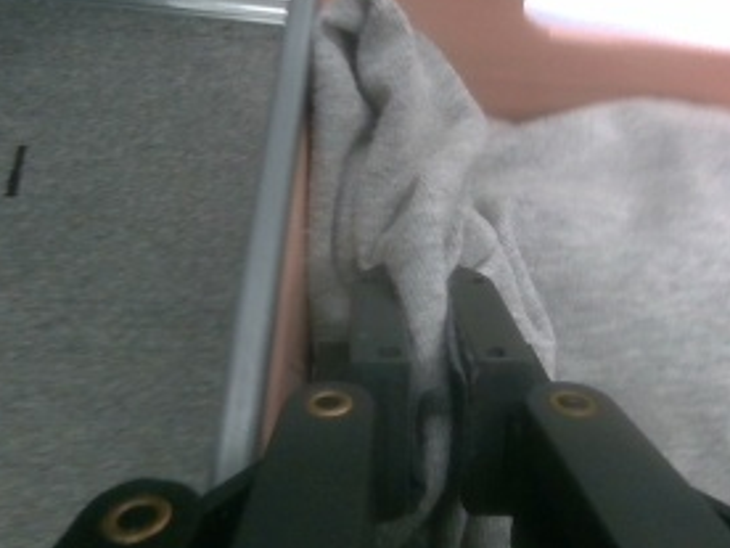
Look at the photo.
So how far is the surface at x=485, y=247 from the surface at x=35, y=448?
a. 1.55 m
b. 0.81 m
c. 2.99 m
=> b
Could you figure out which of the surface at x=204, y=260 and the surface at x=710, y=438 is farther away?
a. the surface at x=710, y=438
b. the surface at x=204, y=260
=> b
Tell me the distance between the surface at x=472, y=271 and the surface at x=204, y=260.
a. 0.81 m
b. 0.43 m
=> a
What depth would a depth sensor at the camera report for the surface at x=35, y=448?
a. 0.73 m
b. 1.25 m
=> a
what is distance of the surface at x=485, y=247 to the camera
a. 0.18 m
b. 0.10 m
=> b
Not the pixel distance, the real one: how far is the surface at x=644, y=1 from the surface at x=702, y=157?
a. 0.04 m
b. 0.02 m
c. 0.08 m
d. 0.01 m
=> a
